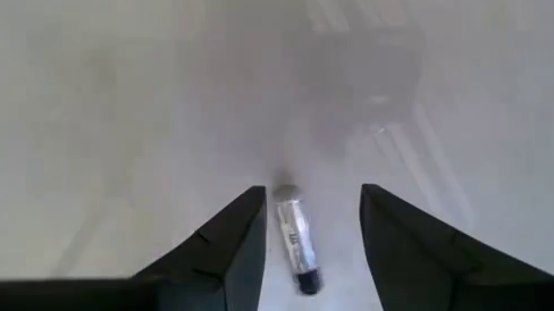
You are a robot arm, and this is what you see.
[request] Need depth of the spot at column 337, row 224 from the camera.
[reply] 13.4 centimetres
[request] Need depth of the spot at column 464, row 118 from the camera.
[reply] 12.0 centimetres
[request] Need depth of the spot at column 16, row 50 from the camera.
[reply] 10.1 centimetres
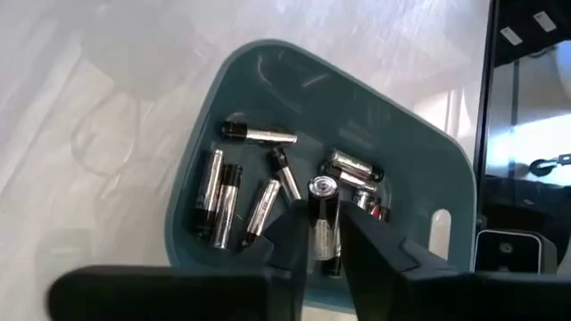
[request] Need depth of the spot at column 424, row 252 from the camera.
[reply] 6.6 centimetres
[request] Need depth of the spot at column 162, row 127 from the camera.
[reply] 15.0 centimetres
[request] Need depth of the spot at column 8, row 99 from the camera.
[reply] 12.3 centimetres
